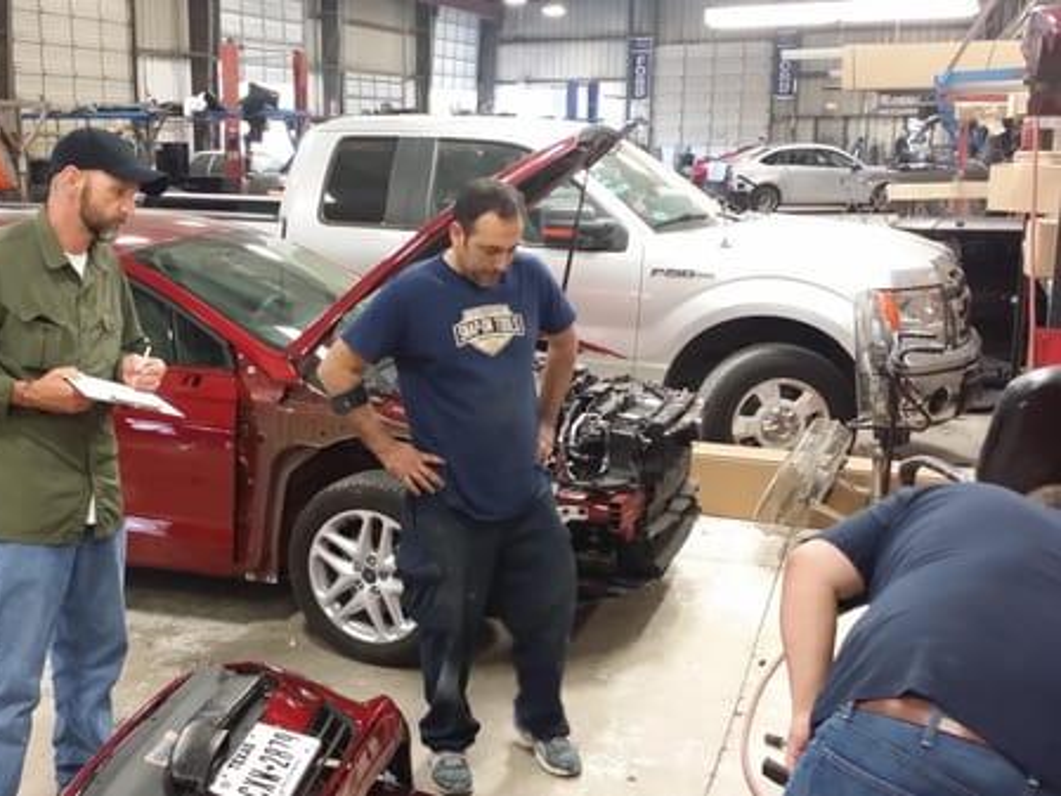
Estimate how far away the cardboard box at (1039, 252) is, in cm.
461.7
